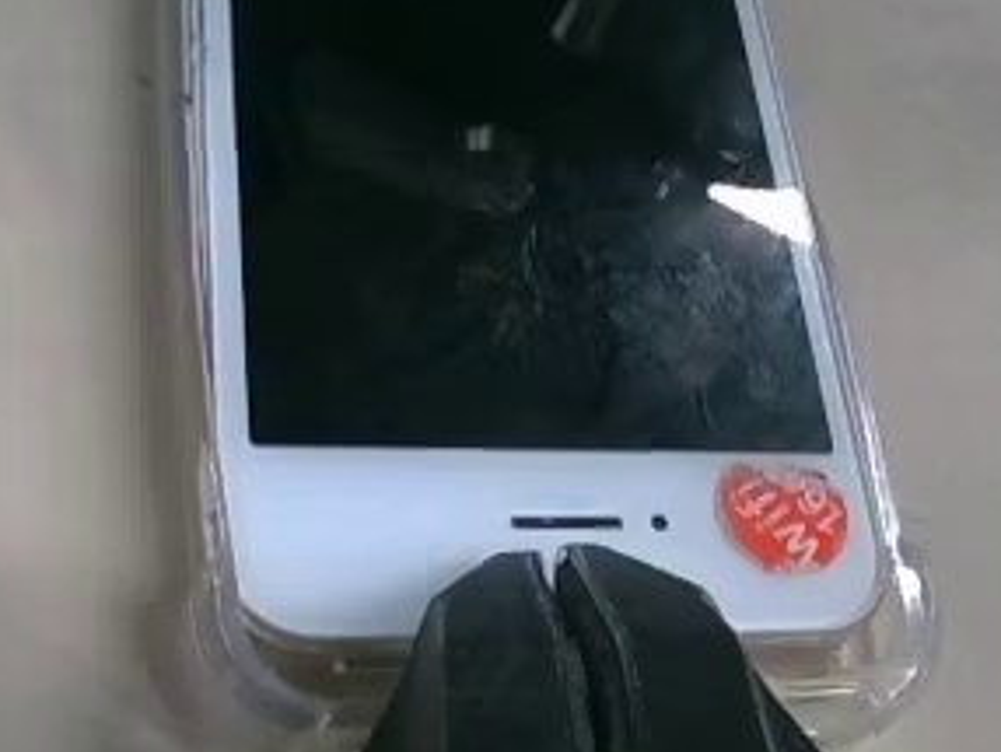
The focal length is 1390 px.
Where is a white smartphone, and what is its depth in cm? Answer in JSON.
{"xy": [523, 313], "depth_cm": 11.7}
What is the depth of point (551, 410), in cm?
11.3
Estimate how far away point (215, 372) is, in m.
0.110
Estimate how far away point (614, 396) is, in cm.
11.5
